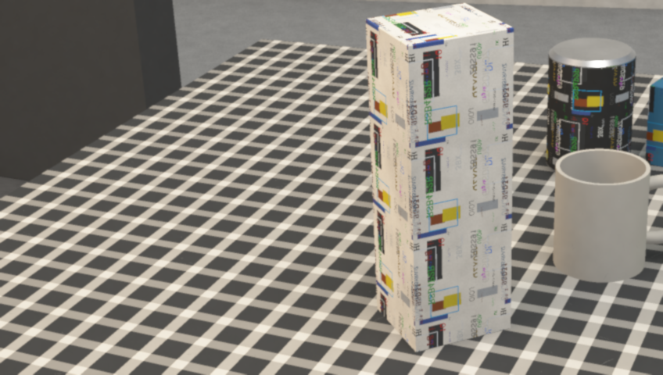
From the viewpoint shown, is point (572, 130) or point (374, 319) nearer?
point (374, 319)

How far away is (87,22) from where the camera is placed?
108.50 inches

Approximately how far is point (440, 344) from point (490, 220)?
0.306 feet

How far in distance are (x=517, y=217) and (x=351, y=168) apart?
181mm

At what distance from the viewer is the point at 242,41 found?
13.215 feet

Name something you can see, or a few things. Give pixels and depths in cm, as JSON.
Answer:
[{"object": "box", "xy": [442, 172], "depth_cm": 77.6}]

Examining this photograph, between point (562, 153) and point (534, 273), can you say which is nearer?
point (534, 273)

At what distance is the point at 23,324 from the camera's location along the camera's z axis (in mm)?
884

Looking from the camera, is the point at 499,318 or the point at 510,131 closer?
the point at 510,131

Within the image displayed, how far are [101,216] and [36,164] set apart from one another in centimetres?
201.7

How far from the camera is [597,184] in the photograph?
0.868 metres

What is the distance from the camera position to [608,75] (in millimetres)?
1023

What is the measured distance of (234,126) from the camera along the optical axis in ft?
4.046

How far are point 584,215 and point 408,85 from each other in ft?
0.687

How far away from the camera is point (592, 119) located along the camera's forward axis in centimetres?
103.8

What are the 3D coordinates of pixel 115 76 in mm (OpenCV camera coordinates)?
(-495, -253, 2783)

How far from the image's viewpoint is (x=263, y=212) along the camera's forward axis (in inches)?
40.97

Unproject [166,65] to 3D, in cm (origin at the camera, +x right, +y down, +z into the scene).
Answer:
(-38.5, -28.5, 283.2)
